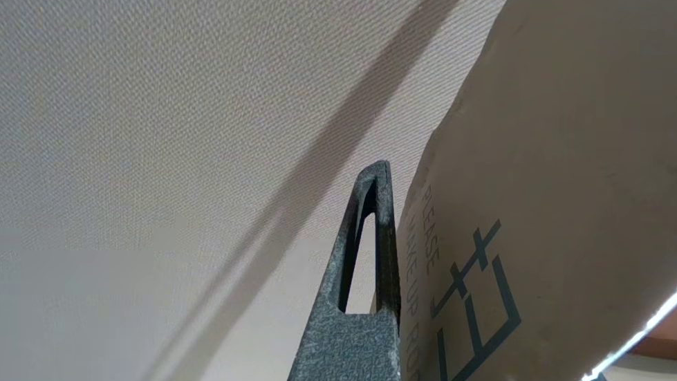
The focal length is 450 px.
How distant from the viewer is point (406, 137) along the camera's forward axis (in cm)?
19.3

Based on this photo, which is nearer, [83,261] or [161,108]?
[161,108]

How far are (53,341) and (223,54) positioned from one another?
265 millimetres

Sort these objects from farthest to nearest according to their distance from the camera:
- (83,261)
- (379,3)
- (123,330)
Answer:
(123,330) → (83,261) → (379,3)

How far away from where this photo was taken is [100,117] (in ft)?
0.60

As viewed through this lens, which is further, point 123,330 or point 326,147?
point 123,330

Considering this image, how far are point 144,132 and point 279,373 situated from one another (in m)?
0.28

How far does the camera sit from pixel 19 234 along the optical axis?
0.23m

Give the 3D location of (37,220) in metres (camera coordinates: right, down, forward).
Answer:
(-0.140, 0.014, 0.223)

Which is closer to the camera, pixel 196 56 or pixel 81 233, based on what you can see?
pixel 196 56

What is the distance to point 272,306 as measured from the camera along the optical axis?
298 mm

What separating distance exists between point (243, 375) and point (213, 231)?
0.21m

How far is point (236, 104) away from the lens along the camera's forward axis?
0.18 m

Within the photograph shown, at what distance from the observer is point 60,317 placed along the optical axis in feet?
0.97

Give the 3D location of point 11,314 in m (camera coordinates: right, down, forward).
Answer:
(-0.199, 0.076, 0.290)

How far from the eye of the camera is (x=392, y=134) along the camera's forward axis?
0.629ft

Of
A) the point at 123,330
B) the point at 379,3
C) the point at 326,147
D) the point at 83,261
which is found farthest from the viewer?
the point at 123,330

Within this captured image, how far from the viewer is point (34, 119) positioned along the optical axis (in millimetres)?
184

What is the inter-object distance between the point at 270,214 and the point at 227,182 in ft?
0.09

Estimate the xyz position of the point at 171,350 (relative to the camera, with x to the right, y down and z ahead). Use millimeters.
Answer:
(-123, 118, 343)

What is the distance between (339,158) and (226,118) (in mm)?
50

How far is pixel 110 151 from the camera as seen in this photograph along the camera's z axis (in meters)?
0.19
